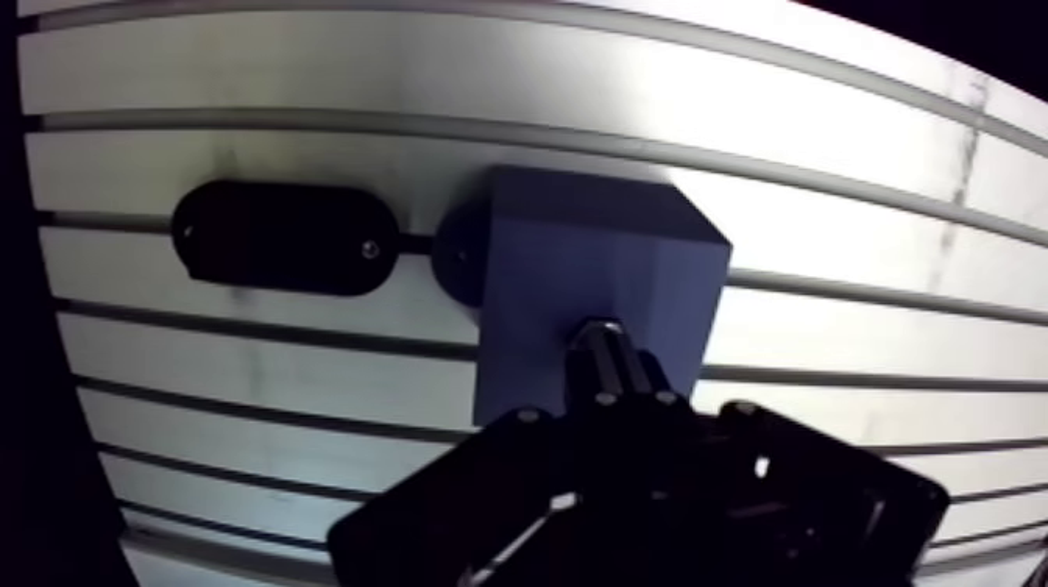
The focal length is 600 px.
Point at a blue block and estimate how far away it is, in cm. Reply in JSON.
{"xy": [601, 266], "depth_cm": 17.6}
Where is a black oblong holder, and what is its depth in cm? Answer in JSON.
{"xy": [281, 236], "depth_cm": 23.3}
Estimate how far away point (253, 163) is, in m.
0.232
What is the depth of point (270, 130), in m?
0.227
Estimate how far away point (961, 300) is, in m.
0.263
